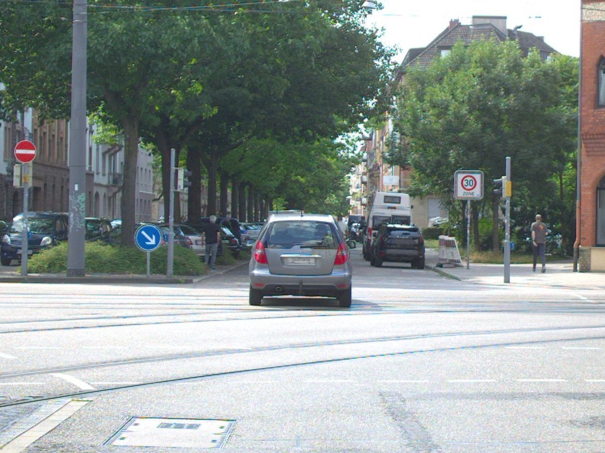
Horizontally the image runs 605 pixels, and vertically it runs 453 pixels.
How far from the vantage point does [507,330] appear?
22153mm

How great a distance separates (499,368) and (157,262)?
3011cm

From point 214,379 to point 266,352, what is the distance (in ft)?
9.98

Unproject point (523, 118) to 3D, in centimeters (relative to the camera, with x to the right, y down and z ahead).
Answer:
(1005, -491, 7426)

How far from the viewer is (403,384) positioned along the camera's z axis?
14.9 m

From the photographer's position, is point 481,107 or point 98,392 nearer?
point 98,392

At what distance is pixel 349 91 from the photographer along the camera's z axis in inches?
2247

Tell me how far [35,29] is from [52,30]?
1903 millimetres

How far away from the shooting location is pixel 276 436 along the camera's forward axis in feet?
37.3

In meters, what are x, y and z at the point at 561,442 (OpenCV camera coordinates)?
(1.81, 1.50, 11.37)

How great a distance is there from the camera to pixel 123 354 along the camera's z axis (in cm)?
1730

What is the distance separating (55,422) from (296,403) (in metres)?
2.36

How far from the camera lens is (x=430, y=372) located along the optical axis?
634 inches

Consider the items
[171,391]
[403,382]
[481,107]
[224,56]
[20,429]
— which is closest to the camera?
[20,429]

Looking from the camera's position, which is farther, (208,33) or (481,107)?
(481,107)

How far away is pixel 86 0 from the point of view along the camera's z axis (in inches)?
1804

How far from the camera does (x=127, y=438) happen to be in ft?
36.4

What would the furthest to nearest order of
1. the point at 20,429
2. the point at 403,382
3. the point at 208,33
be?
the point at 208,33, the point at 403,382, the point at 20,429

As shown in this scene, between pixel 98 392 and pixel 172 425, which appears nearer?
pixel 172 425

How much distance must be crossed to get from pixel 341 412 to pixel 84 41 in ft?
106

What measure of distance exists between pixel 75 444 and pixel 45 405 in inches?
79.4

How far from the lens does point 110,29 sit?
42960mm

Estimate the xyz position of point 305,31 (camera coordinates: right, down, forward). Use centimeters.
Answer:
(8, -592, 4988)
